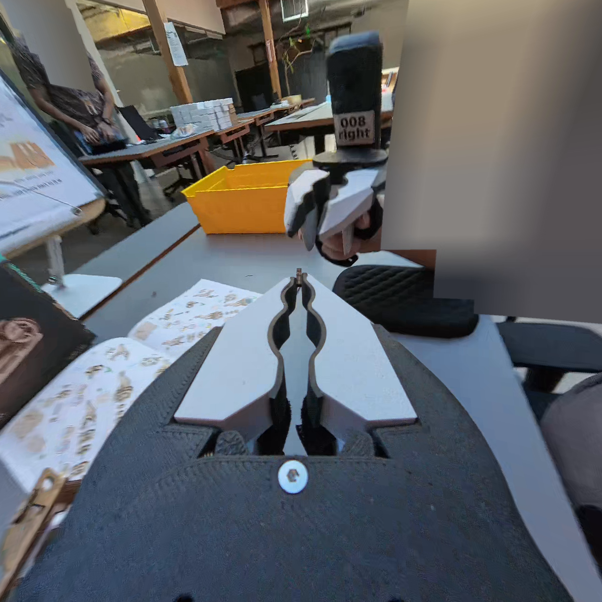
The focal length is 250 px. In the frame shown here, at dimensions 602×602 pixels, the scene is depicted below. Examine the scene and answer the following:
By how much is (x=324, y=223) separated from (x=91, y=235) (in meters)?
3.58

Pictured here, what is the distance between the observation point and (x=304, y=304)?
0.429 ft

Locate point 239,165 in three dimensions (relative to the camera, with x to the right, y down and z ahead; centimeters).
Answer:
(-16.2, -35.8, 66.8)

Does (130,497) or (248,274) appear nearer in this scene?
(130,497)

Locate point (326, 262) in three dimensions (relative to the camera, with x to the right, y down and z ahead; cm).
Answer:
(4.6, -6.7, 44.7)

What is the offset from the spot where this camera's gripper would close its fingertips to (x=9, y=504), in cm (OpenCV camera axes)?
(-24.7, 18.7, 6.2)

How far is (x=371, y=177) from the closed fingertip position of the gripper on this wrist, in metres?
0.11

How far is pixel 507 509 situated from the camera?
0.05 metres

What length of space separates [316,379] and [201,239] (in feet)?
1.92

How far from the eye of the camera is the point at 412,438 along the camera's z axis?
0.198 ft

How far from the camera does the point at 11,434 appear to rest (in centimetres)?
25.8

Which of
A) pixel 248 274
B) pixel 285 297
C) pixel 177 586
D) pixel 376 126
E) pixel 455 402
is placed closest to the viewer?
pixel 177 586

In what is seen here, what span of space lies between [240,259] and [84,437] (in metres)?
0.34

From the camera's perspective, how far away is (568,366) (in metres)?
0.38

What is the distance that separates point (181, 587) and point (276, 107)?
6127 mm

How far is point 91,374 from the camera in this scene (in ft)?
0.95

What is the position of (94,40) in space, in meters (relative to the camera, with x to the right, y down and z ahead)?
(-3.130, -3.952, 3.828)

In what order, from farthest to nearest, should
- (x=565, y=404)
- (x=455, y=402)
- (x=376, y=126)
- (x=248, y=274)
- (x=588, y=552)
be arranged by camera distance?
(x=248, y=274)
(x=565, y=404)
(x=376, y=126)
(x=588, y=552)
(x=455, y=402)

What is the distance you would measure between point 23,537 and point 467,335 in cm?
38.7

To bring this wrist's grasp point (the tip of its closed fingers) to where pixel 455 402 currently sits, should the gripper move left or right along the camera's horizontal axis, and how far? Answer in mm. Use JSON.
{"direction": "right", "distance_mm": 42}

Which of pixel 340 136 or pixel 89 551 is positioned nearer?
pixel 89 551

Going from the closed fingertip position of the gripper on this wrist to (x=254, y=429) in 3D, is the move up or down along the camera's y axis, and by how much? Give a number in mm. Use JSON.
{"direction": "down", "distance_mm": 50}

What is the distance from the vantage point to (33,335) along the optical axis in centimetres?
28.9

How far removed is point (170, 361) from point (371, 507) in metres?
0.31

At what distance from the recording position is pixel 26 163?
349mm

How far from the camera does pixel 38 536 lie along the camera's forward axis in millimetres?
136

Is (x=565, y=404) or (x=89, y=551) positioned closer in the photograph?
(x=89, y=551)
